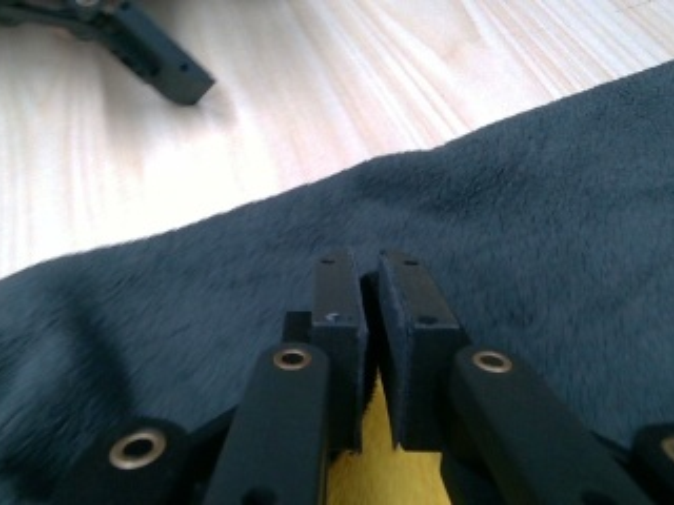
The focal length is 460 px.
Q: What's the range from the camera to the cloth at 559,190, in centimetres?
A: approximately 15.2 cm
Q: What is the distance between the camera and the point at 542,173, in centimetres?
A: approximately 15.4 cm
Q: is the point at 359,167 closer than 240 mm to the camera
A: yes
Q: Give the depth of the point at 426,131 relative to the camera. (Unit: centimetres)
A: approximately 17.5 cm
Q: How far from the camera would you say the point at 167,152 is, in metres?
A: approximately 0.177 m
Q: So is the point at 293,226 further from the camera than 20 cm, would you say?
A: no
